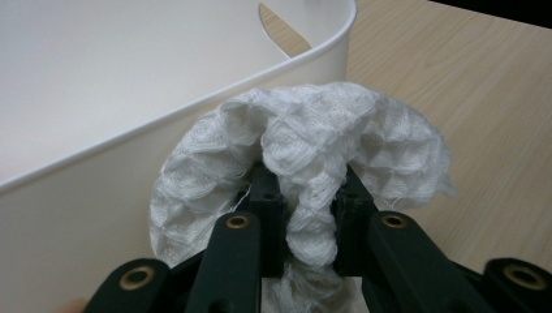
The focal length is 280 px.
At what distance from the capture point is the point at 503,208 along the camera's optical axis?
0.199 metres

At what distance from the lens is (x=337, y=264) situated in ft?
0.262

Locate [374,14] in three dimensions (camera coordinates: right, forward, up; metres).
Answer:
(0.128, 0.368, 0.185)

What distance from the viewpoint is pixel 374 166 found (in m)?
0.099

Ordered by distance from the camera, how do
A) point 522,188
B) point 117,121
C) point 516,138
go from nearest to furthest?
point 522,188
point 516,138
point 117,121

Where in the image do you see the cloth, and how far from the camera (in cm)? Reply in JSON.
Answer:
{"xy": [306, 150], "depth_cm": 8.0}

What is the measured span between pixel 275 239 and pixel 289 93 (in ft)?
0.151

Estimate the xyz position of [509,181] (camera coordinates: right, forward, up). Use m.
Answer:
(0.175, 0.210, -0.019)

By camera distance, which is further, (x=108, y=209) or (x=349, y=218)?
(x=108, y=209)

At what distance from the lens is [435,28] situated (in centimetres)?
33.3

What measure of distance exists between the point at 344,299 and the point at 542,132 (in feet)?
0.837

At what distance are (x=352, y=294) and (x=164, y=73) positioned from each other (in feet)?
0.932

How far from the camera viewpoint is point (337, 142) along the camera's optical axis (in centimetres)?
8.3

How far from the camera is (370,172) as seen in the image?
0.331 ft

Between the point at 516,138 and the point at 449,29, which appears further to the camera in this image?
the point at 449,29

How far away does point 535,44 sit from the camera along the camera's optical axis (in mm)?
294

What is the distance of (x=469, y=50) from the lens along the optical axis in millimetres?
303
